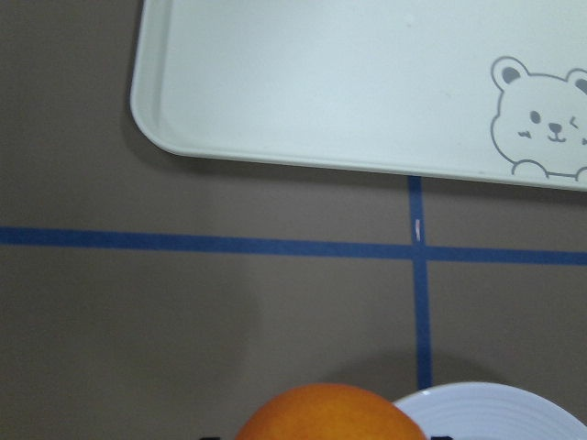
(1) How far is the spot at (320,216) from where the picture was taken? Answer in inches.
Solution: About 10.7 inches from the camera.
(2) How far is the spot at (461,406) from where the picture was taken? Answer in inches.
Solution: About 8.9 inches from the camera.
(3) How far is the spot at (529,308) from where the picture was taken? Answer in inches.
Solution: About 11.3 inches from the camera.
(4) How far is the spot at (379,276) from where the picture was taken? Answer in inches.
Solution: About 10.7 inches from the camera.
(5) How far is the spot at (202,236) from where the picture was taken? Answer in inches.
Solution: About 10.0 inches from the camera.
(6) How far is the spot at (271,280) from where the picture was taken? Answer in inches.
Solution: About 10.1 inches from the camera.
